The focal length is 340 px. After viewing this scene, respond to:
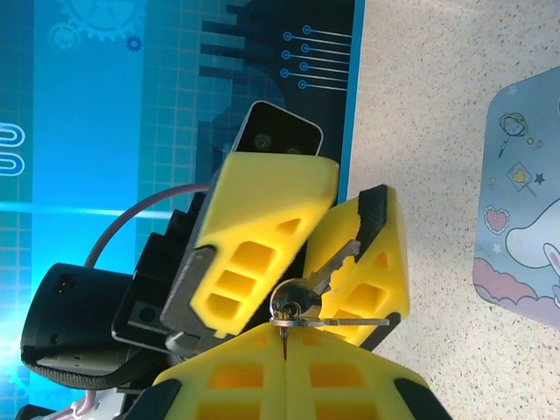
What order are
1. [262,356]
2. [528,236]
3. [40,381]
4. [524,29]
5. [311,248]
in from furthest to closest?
[40,381]
[524,29]
[528,236]
[311,248]
[262,356]

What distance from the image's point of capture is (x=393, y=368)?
6.6 centimetres

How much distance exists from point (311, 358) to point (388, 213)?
0.138ft

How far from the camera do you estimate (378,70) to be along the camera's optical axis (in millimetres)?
555

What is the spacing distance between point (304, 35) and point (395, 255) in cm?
71.1

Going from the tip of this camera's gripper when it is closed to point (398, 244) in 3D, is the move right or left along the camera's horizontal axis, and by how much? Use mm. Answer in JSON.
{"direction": "right", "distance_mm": 30}

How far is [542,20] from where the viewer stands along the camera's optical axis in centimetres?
26.5

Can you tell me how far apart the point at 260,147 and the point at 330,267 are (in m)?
0.101

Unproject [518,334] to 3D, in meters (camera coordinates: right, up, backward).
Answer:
(0.186, -0.095, -0.266)

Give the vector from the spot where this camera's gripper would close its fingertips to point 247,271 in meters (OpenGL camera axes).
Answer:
(-0.011, 0.018, -0.003)

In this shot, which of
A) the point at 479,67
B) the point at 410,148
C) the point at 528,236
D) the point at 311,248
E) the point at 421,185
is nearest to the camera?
the point at 311,248

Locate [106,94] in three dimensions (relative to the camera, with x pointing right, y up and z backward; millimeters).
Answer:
(-335, 229, -650)

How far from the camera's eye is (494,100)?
0.681 ft

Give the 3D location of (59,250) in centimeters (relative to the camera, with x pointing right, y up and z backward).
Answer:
(-43.4, -7.3, -66.5)

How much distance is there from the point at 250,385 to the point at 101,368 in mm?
164

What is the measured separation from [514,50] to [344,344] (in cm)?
32.7

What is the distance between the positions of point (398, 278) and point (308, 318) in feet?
0.098

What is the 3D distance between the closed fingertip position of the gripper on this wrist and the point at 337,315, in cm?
2.0

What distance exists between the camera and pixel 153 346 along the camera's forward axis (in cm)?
13.7

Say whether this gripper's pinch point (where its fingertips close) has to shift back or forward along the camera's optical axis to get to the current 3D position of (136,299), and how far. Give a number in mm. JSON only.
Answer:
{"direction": "forward", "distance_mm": 47}

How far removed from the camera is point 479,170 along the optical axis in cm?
32.0

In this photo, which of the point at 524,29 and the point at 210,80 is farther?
the point at 210,80

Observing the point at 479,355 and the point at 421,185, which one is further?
the point at 421,185

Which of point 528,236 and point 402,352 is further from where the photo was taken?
point 402,352

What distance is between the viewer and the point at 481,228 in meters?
0.211

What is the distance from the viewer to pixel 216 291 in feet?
0.333

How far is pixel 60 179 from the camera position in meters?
0.652
